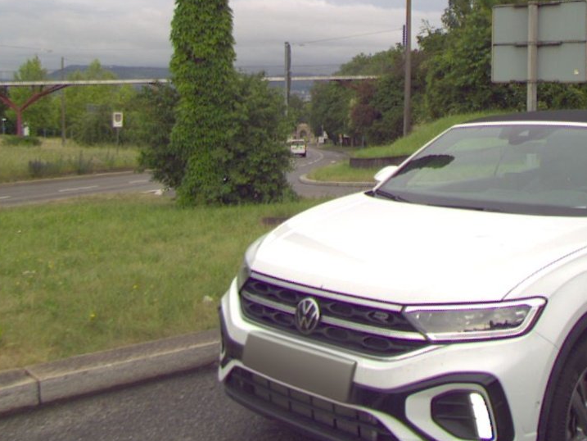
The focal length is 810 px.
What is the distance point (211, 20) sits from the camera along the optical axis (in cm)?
1546

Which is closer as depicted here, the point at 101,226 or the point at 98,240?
the point at 98,240

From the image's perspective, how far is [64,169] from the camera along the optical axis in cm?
3676

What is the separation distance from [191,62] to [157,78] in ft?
3.91

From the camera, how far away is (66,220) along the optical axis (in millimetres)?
12621

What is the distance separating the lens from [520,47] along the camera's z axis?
1582 centimetres

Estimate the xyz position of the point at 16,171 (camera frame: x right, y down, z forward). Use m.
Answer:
(-11.18, -1.92, 33.06)

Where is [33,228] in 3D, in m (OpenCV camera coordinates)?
(-3.70, 0.09, 11.71)

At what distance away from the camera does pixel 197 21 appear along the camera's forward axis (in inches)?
608

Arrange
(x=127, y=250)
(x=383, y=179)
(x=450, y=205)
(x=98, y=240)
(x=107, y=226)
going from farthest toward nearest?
1. (x=107, y=226)
2. (x=98, y=240)
3. (x=127, y=250)
4. (x=383, y=179)
5. (x=450, y=205)

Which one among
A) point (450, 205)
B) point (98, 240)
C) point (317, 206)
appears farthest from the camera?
point (98, 240)

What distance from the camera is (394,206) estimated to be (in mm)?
3973

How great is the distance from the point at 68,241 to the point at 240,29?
791 cm

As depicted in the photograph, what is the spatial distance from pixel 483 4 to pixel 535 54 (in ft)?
81.6

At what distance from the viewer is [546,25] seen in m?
15.4

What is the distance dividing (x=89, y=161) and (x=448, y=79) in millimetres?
17743

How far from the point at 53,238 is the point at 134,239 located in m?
1.31

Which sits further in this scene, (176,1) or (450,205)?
(176,1)

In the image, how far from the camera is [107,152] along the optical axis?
4790 centimetres

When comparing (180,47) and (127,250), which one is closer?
(127,250)

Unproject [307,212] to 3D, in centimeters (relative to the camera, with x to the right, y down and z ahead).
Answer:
(7, -4, 412)

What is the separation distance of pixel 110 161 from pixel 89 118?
15.7 m

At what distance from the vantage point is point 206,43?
15.5 m
